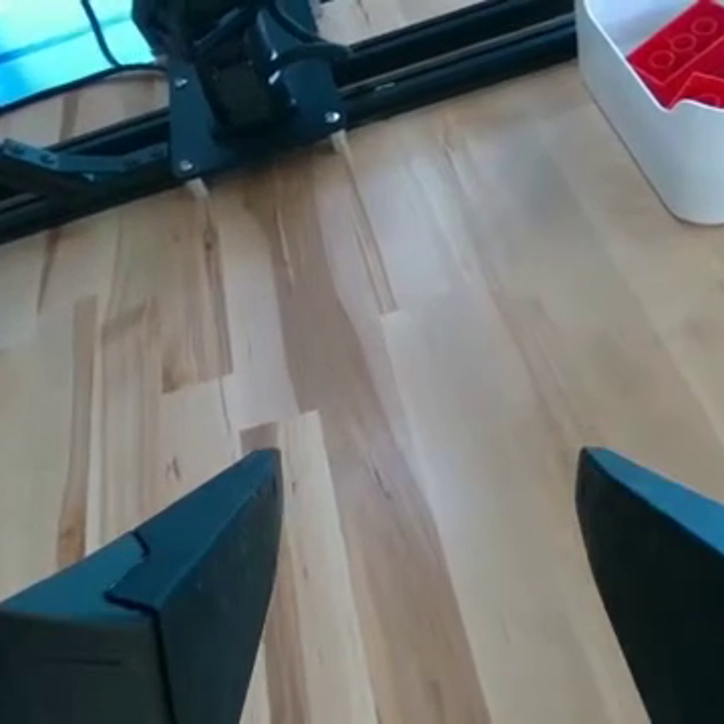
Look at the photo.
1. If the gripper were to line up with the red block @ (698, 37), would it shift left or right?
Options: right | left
right
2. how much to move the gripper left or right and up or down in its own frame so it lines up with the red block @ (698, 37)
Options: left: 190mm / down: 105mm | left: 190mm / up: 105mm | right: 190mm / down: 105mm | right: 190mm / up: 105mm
right: 190mm / up: 105mm
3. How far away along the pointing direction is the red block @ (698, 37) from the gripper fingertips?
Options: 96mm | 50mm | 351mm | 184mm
351mm
